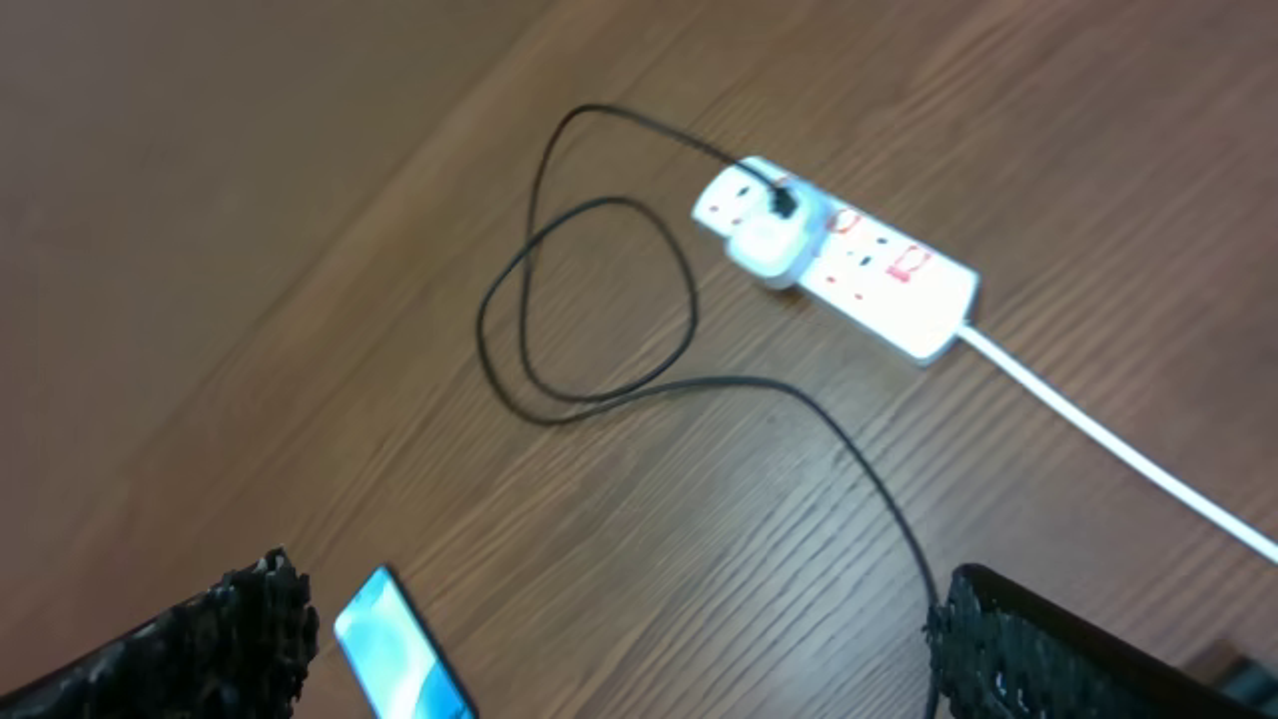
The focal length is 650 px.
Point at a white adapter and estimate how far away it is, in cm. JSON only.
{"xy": [859, 262], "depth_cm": 43.1}
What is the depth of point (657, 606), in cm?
45.1
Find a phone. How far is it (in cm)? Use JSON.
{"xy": [396, 660], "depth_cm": 52.5}
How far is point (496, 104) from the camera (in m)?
0.68
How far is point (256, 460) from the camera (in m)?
0.68
